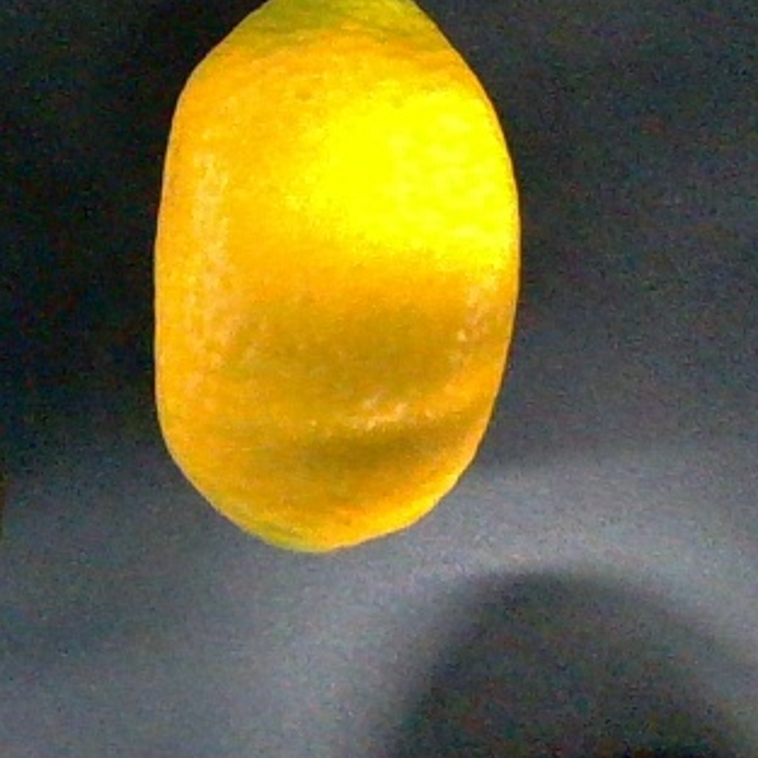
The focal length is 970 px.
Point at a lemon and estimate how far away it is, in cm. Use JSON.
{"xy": [340, 204], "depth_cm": 11.6}
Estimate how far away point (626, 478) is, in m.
0.170
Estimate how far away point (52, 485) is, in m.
0.164
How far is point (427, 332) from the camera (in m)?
0.117
